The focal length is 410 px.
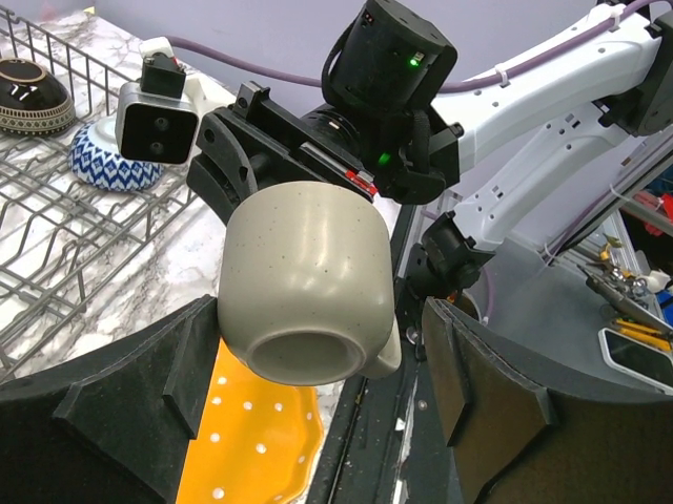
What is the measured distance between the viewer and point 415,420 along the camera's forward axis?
19.65 inches

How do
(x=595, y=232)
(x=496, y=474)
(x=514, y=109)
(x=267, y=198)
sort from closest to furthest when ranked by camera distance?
(x=496, y=474)
(x=267, y=198)
(x=514, y=109)
(x=595, y=232)

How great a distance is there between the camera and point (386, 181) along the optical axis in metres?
0.325

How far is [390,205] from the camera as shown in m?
0.765

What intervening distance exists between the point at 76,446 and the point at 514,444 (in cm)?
7.7

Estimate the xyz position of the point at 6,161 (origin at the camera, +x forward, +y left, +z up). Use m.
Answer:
(0.507, 0.414, 0.119)

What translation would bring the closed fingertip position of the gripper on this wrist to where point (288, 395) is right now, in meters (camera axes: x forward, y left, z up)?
(0.264, 0.045, -0.120)

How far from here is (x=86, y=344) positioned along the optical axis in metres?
0.410

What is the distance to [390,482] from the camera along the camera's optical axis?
441mm

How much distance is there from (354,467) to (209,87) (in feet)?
1.286

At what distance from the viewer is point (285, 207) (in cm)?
13.9

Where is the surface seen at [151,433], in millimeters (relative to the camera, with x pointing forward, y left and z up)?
(95, 44, -41)

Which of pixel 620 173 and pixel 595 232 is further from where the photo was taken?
pixel 595 232

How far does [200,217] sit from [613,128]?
1.633 feet

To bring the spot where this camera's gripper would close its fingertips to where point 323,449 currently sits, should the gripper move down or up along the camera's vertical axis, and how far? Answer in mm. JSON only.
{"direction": "down", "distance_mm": 188}

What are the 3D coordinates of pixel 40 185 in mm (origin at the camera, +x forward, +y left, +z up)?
(502, 369, 89)

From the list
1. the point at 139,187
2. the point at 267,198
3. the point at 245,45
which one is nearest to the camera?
the point at 267,198

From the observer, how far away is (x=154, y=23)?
2.633 feet

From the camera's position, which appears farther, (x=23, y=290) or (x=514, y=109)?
(x=23, y=290)

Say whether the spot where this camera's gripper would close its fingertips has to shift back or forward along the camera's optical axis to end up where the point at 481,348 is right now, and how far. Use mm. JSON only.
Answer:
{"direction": "back", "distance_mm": 54}

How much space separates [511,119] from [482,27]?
1.288ft

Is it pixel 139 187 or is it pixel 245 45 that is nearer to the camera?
pixel 139 187

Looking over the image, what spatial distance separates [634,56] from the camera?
333 mm

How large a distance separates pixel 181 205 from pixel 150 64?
0.349 m

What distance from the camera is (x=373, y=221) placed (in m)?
0.150

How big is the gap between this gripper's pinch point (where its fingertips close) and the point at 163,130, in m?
0.171

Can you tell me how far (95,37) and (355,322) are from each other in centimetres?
87.1
